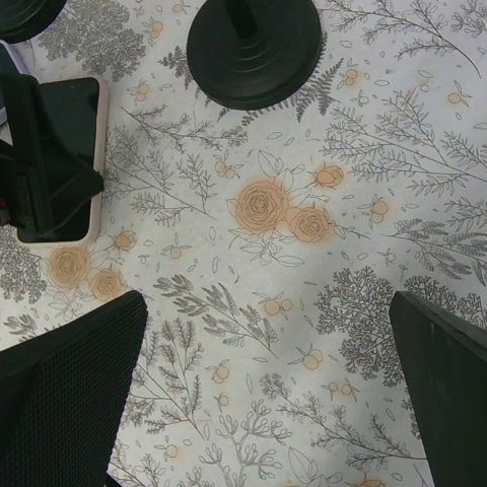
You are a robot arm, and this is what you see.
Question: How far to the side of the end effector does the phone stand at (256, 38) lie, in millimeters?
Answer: 11 mm left.

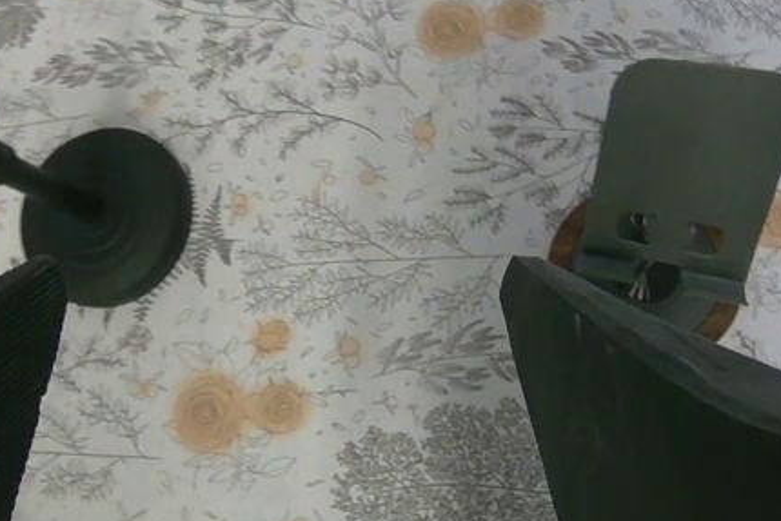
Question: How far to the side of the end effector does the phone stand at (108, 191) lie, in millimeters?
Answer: 109 mm left.

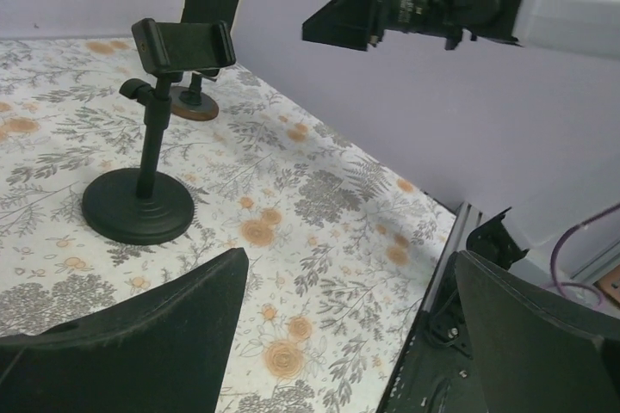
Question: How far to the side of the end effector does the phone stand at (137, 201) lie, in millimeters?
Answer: 242 mm left.

